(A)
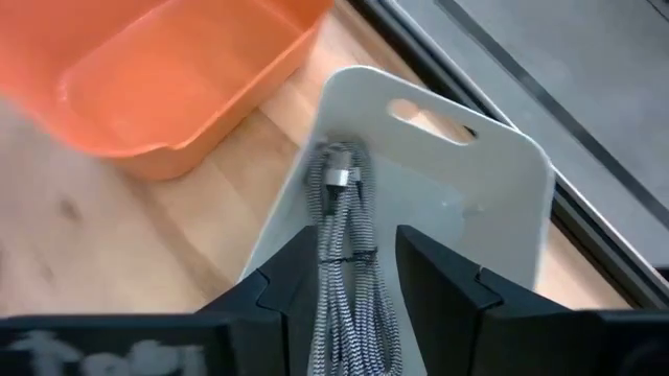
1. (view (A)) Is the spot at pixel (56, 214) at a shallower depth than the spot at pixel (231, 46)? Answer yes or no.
yes
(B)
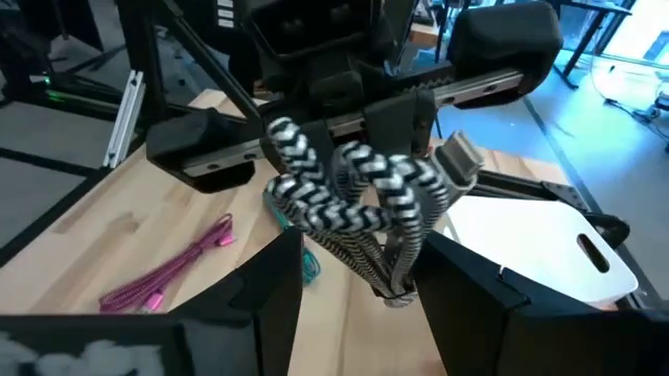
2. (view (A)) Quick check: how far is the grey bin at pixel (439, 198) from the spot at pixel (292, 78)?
15.0 cm
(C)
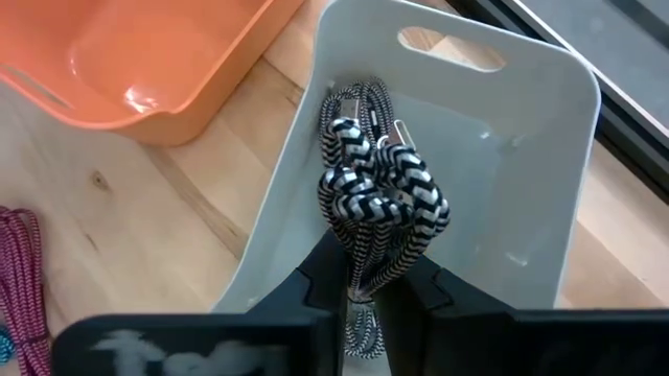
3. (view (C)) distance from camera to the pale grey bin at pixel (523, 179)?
19.1 cm
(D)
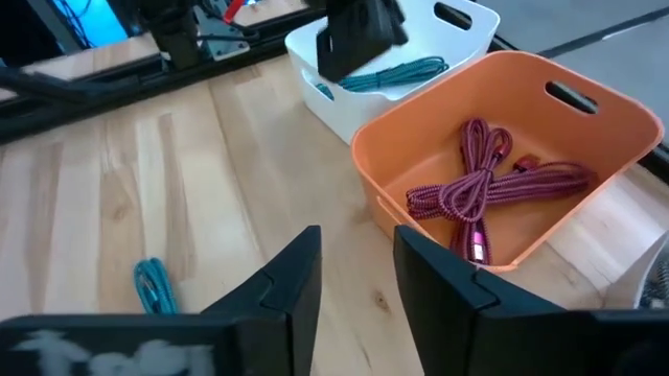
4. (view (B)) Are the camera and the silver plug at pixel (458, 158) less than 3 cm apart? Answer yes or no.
no
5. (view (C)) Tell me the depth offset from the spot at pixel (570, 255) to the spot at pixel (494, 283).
-2.9 cm
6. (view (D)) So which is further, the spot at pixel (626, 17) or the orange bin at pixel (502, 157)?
the spot at pixel (626, 17)
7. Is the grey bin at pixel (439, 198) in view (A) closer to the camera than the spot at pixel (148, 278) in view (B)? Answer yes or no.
yes
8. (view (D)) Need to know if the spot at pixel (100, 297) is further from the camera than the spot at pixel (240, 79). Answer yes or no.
no
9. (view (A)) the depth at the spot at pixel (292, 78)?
27.6 cm
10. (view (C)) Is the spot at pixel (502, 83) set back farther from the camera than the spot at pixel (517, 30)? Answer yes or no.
no
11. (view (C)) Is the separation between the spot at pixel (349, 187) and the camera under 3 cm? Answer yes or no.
no
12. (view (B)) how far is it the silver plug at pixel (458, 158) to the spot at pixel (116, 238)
44.5 cm
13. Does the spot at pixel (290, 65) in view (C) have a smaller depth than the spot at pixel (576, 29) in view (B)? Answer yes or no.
yes
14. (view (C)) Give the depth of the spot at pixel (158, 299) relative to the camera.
21.6 cm
